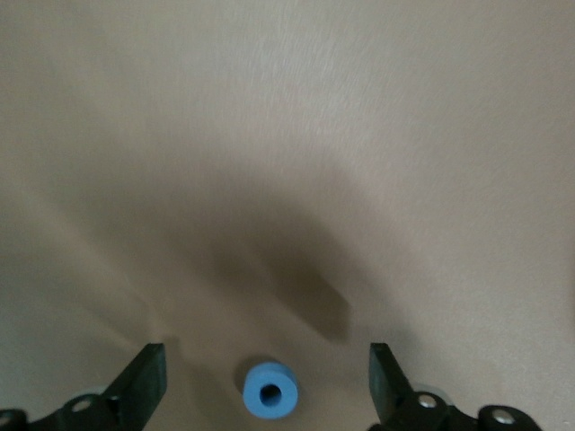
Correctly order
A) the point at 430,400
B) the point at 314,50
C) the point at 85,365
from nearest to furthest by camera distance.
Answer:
the point at 430,400 < the point at 314,50 < the point at 85,365

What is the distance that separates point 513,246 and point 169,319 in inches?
6.27

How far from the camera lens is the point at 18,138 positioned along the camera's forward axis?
14.5cm

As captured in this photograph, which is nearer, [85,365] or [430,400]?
[430,400]

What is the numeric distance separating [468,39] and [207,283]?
0.495ft

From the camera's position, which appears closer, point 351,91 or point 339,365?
point 351,91

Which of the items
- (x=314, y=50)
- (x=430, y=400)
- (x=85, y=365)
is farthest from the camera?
(x=85, y=365)

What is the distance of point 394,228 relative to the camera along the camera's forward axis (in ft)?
0.503

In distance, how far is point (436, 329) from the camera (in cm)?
16.2

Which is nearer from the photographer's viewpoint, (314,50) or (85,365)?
(314,50)

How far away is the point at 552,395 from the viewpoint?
0.552 feet

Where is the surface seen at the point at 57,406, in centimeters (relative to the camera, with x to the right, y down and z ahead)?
(-11.1, 9.0, 16.6)

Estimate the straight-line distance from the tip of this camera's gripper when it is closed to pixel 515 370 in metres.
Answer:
0.119

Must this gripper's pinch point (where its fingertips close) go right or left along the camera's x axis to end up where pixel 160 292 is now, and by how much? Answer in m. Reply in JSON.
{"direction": "left", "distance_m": 0.048}

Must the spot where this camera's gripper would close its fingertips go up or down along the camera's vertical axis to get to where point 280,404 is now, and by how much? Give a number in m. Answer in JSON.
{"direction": "down", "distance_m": 0.023}

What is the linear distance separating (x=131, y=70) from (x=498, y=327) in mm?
198

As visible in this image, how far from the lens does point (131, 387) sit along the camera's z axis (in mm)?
118

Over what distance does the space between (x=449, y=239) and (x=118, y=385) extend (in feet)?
0.468

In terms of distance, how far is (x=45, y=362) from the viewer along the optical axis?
0.530 ft

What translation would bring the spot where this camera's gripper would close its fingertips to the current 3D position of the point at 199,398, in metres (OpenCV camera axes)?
(-0.033, 0.024, 0.002)

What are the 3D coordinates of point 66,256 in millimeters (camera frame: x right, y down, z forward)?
(-99, 16, 153)

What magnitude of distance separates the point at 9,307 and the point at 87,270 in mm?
41

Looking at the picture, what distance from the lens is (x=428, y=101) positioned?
0.144 metres

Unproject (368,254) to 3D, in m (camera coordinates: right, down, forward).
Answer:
(0.035, 0.016, 0.155)

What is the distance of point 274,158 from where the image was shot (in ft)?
0.484

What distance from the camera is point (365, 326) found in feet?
0.528
